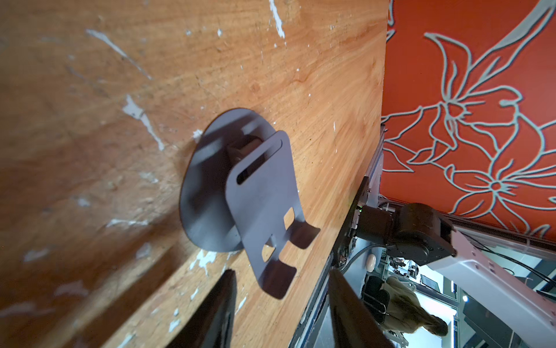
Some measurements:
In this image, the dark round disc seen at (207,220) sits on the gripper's left.
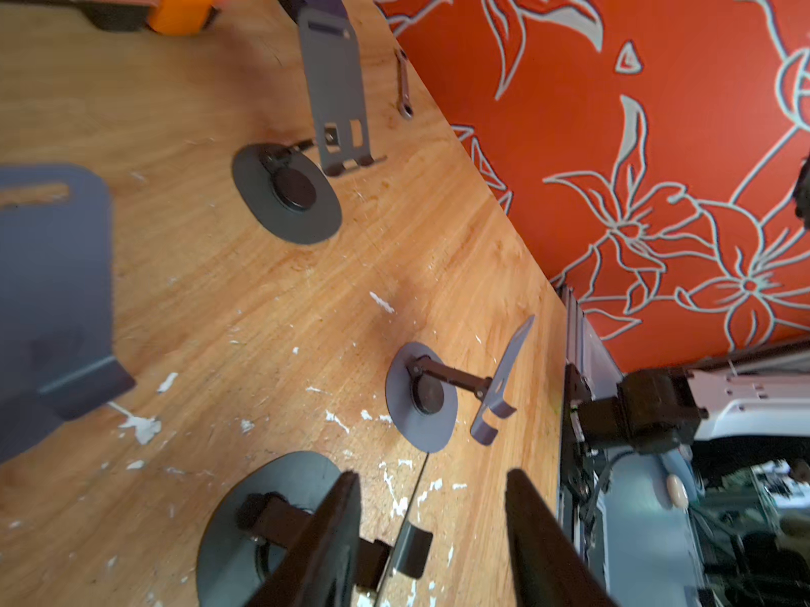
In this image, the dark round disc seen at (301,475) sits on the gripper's left.
